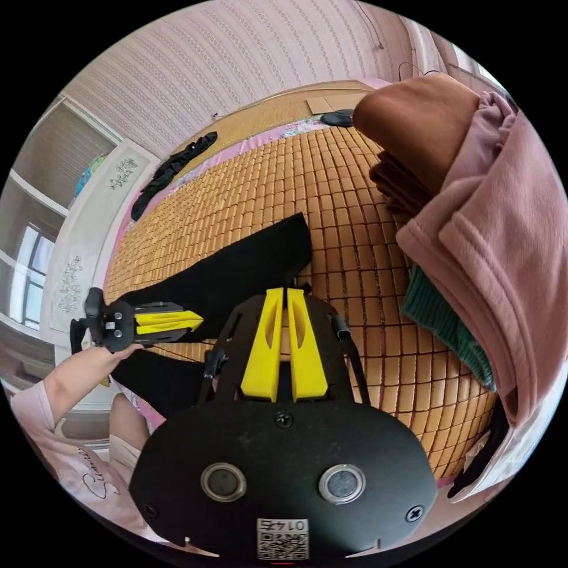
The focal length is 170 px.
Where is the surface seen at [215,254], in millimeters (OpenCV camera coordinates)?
(-152, -75, 335)

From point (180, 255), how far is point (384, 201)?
498mm

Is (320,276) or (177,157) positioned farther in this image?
(177,157)

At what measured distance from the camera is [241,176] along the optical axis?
40.0cm

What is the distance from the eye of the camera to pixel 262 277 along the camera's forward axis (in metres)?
0.28

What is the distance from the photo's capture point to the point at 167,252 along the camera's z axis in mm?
444

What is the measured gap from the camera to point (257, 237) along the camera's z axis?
30.4cm

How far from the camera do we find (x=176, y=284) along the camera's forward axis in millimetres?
367

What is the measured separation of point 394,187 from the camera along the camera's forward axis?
0.13 m

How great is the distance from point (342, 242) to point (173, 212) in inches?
25.49

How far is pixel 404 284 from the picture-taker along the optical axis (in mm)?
194

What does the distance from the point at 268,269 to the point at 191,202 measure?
43.1cm

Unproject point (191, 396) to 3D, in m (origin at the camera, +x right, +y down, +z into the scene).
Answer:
(-0.191, 0.218, 0.265)

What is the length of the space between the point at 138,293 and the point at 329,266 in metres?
0.63

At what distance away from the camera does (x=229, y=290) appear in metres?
0.30

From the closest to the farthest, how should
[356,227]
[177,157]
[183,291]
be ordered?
[356,227], [183,291], [177,157]

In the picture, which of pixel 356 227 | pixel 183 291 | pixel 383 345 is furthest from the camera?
pixel 183 291

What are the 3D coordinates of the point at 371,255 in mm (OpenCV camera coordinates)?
(126, -49, 222)

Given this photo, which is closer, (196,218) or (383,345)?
(383,345)

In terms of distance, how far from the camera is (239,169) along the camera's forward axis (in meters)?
0.42

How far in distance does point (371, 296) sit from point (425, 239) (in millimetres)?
141

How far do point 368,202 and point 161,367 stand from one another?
0.58 meters
